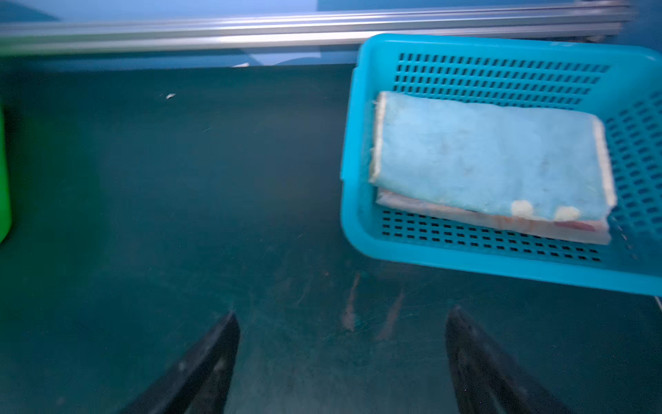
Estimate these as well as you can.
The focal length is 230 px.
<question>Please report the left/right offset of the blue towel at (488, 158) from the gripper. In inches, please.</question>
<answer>Maybe 7.5 inches to the right.</answer>
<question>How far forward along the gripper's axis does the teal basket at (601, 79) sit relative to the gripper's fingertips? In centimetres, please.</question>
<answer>Approx. 24.3 centimetres.</answer>
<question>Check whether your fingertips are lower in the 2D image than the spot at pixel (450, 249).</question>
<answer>Yes.</answer>
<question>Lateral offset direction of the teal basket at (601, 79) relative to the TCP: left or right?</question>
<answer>Right, that's it.</answer>
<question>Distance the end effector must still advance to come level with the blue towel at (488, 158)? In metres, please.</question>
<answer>0.203 metres ahead.</answer>
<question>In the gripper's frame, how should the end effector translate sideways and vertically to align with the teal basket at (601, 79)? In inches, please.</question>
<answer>Shift 12.9 inches to the right and 3.0 inches up.</answer>
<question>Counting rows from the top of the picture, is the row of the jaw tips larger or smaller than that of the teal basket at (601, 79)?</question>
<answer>The row number is larger for the jaw tips.</answer>
